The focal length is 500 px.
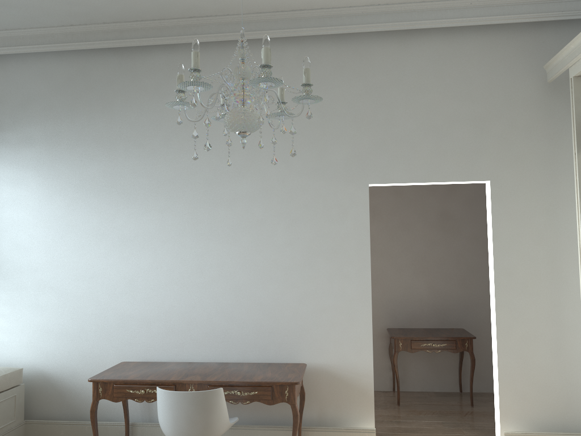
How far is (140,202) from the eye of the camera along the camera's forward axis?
4.07 metres

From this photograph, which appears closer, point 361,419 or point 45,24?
point 361,419

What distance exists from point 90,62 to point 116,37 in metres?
0.33

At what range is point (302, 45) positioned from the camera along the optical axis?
13.1 ft

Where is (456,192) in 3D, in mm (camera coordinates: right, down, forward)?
(1775, -276, 5380)

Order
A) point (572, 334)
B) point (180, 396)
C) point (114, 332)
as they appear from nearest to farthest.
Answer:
point (180, 396)
point (572, 334)
point (114, 332)

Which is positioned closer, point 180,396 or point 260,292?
point 180,396

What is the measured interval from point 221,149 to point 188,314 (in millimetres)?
1336

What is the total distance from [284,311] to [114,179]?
1746mm

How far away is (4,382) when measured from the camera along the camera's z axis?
373cm

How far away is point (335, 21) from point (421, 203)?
232cm

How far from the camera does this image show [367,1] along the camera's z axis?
148 inches

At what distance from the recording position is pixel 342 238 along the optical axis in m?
3.87

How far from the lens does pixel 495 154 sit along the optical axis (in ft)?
12.4

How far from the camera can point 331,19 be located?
3.87m

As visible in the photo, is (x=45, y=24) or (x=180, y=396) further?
(x=45, y=24)

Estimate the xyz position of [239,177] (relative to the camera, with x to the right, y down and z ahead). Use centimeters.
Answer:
(-41, -32, 399)

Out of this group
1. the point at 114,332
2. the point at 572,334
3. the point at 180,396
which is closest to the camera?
the point at 180,396

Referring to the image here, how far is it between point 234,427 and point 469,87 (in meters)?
3.13

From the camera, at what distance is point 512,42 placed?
12.5 feet

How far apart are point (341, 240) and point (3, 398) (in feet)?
9.10

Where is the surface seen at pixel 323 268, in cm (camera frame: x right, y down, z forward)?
(25, 39, 387)

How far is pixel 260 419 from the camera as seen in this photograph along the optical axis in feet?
12.6
